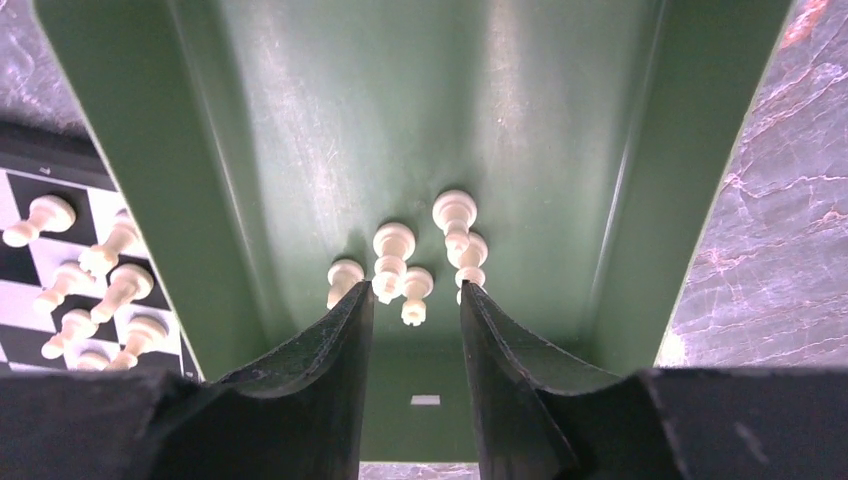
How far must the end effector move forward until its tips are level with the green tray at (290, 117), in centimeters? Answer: 6.9
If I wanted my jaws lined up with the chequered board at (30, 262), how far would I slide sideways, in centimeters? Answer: 18.1 left
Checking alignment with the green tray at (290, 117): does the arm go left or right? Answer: left
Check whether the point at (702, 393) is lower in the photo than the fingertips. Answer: yes
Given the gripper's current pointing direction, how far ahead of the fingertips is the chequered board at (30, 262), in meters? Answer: 0.039
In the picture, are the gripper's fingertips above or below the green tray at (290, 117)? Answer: below
